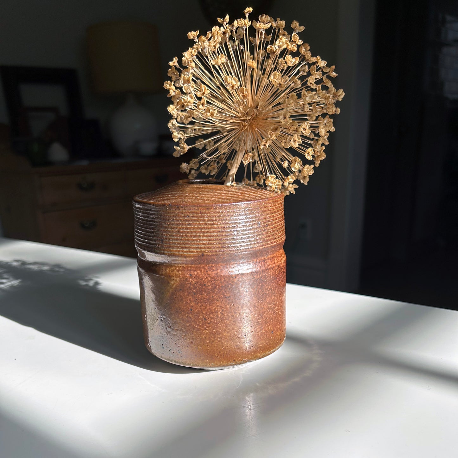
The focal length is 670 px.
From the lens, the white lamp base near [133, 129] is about 10ft away.
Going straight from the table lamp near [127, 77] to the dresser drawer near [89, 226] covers 2ft.
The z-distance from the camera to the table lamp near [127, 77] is 9ft.
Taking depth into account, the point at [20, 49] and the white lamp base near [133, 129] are 2ft apart.
